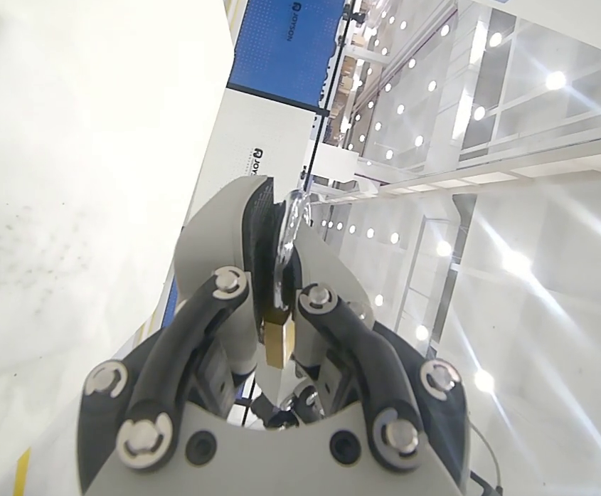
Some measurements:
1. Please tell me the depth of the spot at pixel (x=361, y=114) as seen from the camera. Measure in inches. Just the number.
350.4
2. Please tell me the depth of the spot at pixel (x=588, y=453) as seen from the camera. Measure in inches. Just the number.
189.1
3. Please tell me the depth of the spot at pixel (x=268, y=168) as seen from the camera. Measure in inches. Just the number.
125.5
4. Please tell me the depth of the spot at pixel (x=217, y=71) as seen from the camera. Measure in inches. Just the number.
22.8
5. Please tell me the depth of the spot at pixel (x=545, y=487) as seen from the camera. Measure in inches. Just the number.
206.4
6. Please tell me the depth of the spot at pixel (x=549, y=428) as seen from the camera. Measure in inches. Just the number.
215.4
